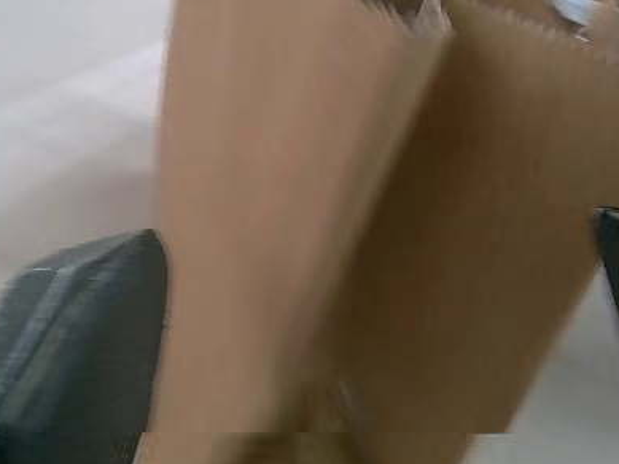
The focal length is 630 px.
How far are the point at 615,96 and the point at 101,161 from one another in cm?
24.7

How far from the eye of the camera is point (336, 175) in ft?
0.304

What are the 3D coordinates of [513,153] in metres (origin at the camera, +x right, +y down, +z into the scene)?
(0.033, -0.013, 0.101)

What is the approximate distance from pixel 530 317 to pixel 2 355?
85 mm

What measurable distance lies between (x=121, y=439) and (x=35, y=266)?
2.4cm

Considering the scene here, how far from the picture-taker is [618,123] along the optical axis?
94mm

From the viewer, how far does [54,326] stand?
0.065m

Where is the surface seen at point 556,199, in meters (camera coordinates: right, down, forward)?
(0.040, -0.005, 0.101)

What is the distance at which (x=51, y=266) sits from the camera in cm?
7.6

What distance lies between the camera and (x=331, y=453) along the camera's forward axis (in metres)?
0.145

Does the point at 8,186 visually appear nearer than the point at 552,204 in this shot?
No

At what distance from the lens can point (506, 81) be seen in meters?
0.096

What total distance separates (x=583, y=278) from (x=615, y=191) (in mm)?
16

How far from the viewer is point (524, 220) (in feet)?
0.342

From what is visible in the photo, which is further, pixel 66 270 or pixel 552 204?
pixel 552 204

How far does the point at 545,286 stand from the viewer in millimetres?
107
